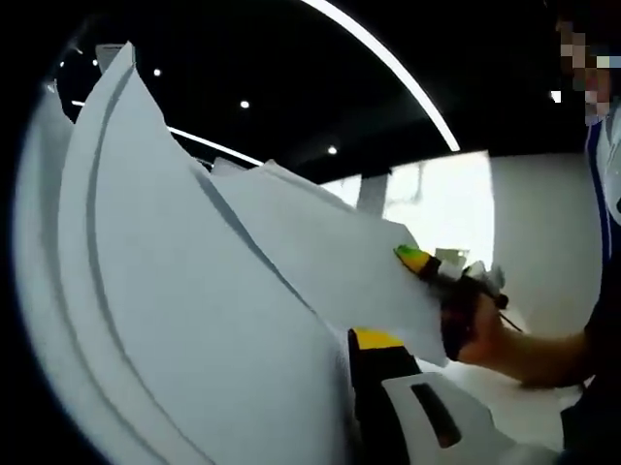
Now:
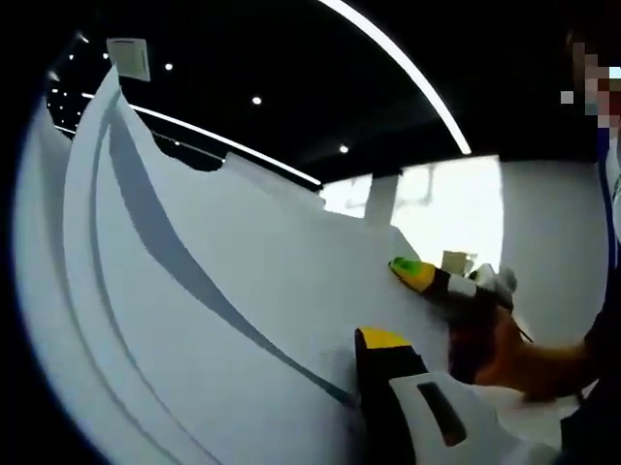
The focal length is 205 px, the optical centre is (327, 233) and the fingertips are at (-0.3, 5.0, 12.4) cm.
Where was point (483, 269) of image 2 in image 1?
[475, 265]
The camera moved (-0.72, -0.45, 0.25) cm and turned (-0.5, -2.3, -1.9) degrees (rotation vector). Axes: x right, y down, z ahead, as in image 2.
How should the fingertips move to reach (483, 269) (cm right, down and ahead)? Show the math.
Same point in image 1: (475, 265)
Lens distortion: too large to triangulate
Depth by eye ≈ 22.1 cm
Right of the camera ≈ 21.6 cm
Down from the camera ≈ 5.0 cm
From the fingertips = (right, down, depth) - fingertips = (21.6, 5.0, 22.1) - (-0.3, 5.0, 12.4) = (21.9, 0.0, 9.7) cm
Between the fingers? no
